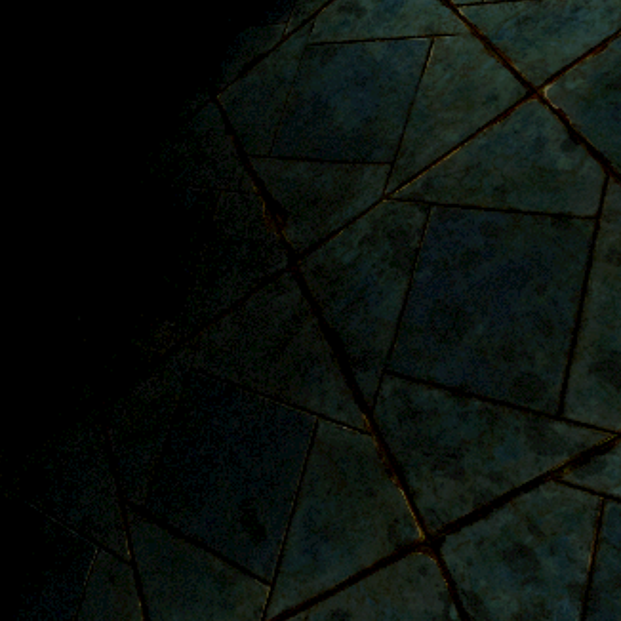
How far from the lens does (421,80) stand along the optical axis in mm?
2969

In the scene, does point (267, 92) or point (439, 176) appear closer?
point (439, 176)

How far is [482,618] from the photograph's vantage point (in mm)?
2261

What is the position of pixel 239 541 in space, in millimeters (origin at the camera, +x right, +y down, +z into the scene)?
(-310, 985, 2788)

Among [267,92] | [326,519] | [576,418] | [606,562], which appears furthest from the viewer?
[267,92]

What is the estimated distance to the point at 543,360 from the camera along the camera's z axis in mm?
2370

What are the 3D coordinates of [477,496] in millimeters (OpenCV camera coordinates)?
(618, 667, 2367)

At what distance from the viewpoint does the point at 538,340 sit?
2.40 meters

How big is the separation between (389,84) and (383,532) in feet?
6.91

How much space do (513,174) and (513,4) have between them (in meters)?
0.92

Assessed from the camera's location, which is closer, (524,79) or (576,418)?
(576,418)

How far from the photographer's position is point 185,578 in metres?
2.87

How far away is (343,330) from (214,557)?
1148mm

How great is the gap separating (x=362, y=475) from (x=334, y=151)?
159 centimetres

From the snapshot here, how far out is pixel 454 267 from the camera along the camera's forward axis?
8.65 ft

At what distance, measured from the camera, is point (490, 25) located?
2864 mm

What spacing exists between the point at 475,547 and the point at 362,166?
174 cm

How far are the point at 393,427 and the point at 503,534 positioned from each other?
552mm

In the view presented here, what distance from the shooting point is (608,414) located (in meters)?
2.22

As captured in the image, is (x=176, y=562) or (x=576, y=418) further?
(x=176, y=562)

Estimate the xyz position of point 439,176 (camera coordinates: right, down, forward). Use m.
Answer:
(0.60, -0.64, 2.78)

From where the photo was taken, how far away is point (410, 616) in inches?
93.5

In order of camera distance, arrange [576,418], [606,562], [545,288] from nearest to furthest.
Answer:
[606,562] → [576,418] → [545,288]
